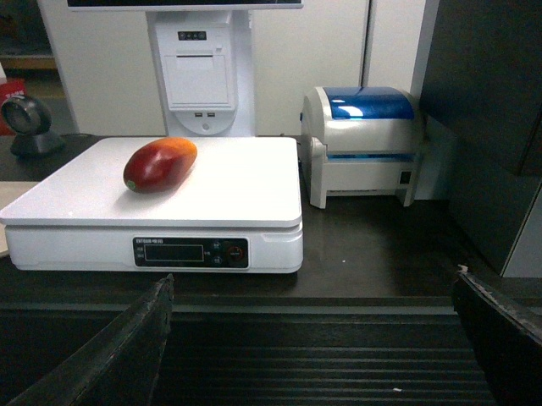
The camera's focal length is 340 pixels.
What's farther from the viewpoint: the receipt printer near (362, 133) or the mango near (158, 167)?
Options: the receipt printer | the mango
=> the receipt printer
